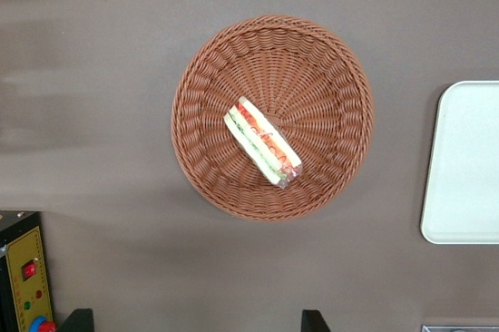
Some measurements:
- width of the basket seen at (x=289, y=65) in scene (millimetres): 290
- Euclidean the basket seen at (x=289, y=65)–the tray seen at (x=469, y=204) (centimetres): 38.2
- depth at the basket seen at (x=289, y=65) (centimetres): 53.0
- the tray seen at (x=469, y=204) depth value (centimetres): 58.9
